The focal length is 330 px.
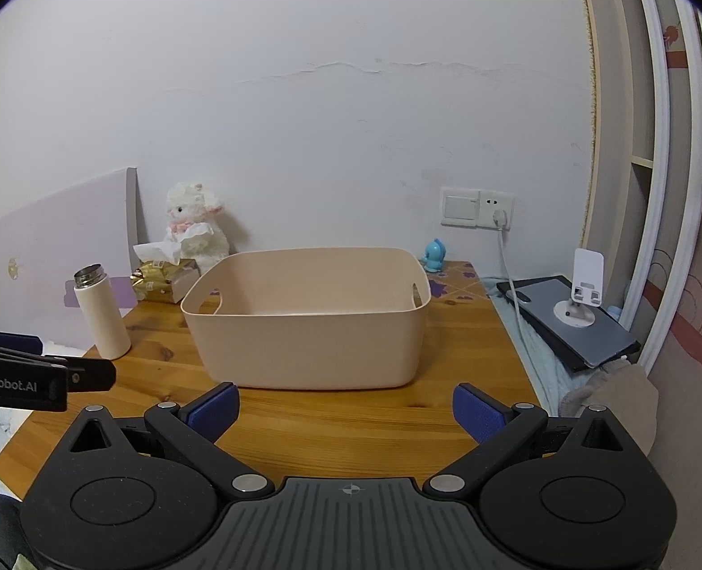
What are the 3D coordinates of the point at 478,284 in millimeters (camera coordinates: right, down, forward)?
(265, -4, 665)

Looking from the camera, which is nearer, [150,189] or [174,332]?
[174,332]

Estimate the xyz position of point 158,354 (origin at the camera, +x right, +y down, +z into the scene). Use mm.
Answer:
(-314, 109, 473)

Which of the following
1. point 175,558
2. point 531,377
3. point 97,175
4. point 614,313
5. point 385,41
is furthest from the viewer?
point 97,175

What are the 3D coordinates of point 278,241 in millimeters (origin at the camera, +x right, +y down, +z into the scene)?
(-178, -108, 812)

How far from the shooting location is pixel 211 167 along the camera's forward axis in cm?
74.1

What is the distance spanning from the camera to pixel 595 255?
0.539 m

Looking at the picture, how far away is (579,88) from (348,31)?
1.816ft

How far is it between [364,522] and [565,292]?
812 millimetres

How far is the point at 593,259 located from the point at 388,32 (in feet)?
2.093

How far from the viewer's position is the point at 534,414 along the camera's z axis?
0.080m

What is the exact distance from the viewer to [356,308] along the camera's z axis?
55.2 cm

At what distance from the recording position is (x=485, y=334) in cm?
50.3

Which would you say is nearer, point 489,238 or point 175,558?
point 175,558

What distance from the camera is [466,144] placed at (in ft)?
2.205

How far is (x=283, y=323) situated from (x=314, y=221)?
1.588ft

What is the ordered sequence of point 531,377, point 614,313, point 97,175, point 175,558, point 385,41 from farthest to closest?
point 97,175
point 614,313
point 385,41
point 531,377
point 175,558

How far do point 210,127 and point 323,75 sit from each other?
294 mm

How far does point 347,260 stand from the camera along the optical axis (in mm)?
526

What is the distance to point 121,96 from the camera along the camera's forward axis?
652 millimetres

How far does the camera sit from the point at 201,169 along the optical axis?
743 mm

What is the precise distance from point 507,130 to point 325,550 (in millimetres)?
806

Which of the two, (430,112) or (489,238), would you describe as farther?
(489,238)
